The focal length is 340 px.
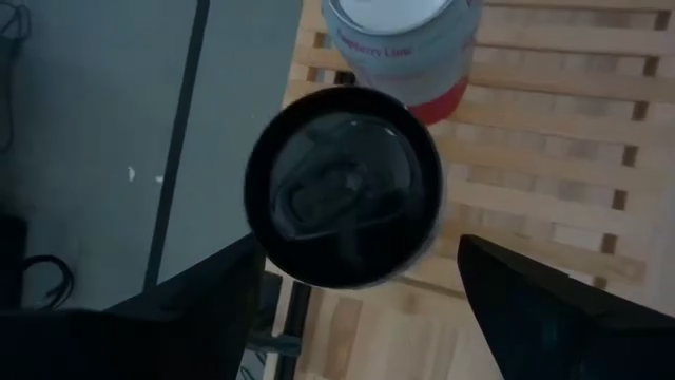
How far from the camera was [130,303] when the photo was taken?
0.060m

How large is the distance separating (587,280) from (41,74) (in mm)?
2487

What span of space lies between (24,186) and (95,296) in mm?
755

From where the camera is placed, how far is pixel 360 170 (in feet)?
0.292

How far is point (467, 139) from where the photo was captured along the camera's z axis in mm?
228

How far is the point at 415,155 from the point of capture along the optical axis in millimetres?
88

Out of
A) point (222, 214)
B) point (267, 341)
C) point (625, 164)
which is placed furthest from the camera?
point (222, 214)

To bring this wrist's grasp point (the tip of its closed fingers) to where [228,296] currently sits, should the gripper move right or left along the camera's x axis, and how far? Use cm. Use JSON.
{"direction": "left", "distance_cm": 3.4}

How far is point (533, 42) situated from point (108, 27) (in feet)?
6.910

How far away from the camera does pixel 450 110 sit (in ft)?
0.707

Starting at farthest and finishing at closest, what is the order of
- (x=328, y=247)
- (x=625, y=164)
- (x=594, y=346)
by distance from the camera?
(x=625, y=164) > (x=328, y=247) > (x=594, y=346)

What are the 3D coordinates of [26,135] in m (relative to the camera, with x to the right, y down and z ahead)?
(-1.693, -0.313, 1.828)

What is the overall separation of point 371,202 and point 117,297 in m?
1.911

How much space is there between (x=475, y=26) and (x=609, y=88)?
127 millimetres

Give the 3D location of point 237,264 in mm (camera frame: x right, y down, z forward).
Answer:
(-24, 16, 79)

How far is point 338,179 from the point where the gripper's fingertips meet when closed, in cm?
3.2

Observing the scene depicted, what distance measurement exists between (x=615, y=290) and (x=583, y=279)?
0.056 ft

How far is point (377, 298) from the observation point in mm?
242

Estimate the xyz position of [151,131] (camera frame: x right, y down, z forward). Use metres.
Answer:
(-0.878, -0.289, 1.580)

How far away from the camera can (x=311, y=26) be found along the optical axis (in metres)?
0.266

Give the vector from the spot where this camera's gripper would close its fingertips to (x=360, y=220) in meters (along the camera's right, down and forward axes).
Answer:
(-0.005, -0.012, -0.024)

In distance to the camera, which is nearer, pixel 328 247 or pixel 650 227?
pixel 328 247

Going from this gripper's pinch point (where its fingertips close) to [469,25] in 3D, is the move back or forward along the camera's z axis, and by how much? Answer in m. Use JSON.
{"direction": "forward", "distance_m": 0.024}

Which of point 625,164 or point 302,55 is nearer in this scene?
point 625,164

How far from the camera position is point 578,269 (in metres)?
0.206

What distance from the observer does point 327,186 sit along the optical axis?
9.0cm

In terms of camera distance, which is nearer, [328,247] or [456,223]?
[328,247]
